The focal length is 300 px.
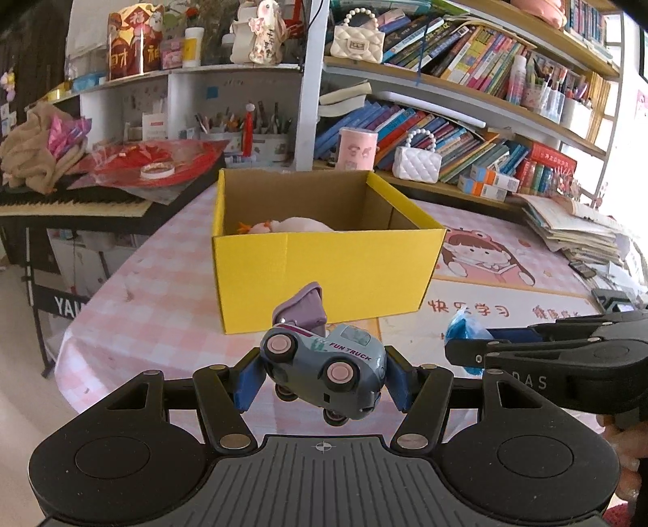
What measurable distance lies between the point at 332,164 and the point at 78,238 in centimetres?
104.9

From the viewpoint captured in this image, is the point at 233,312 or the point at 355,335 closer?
the point at 355,335

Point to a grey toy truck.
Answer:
(324, 371)

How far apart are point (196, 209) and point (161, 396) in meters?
0.552

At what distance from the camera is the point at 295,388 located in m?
0.123

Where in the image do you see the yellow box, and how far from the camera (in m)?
[324,270], 0.293 m

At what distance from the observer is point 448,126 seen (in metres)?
0.714

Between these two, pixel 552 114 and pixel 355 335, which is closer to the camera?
pixel 355 335

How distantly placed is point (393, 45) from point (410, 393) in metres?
0.810

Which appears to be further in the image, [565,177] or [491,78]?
[565,177]

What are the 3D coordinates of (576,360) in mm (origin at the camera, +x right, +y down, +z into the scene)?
(102, 32, 88)

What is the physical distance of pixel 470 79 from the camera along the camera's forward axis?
0.622 metres

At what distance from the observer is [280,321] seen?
142 millimetres

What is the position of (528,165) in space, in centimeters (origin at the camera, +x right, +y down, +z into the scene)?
(63.0, -35.6, 73.3)

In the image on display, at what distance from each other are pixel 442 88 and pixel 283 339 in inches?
31.66

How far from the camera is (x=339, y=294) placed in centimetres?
31.9

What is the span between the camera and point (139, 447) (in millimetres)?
51

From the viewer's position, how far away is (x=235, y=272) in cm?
26.7

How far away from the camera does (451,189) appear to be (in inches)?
29.93
